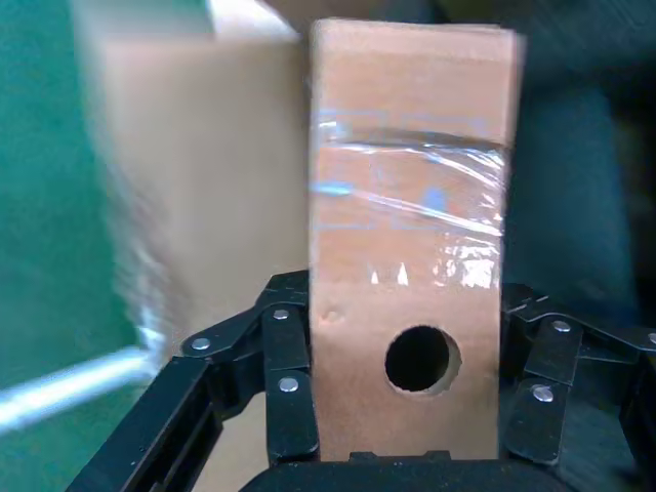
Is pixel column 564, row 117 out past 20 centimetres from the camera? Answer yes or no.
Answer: Yes.
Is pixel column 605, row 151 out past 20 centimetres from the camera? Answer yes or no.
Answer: Yes.
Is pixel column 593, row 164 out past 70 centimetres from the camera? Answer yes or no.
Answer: No.
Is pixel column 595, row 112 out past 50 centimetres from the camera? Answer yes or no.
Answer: No.
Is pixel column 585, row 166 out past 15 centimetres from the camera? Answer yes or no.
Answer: Yes.
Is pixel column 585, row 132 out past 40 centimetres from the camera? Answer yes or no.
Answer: No.
